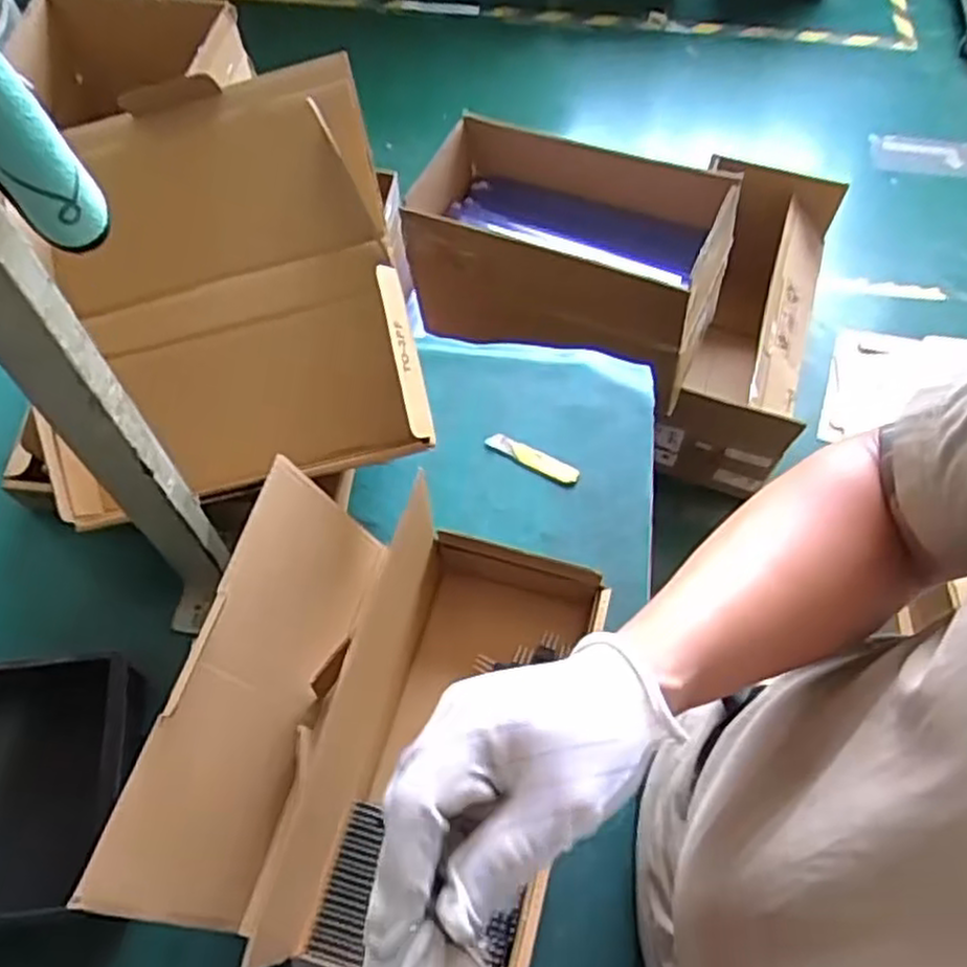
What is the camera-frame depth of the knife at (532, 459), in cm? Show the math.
Edges: (487, 437), (578, 481)
Real size across the line of sight: about 10.8 cm
Size in pixels = sqrt((578 - 487)^2 + (481 - 437)^2) = 101 px
Focal length: about 790 px
Distance = focal length * real size / size in pixels = 790 * 10.8 / 101 = 84.5 cm
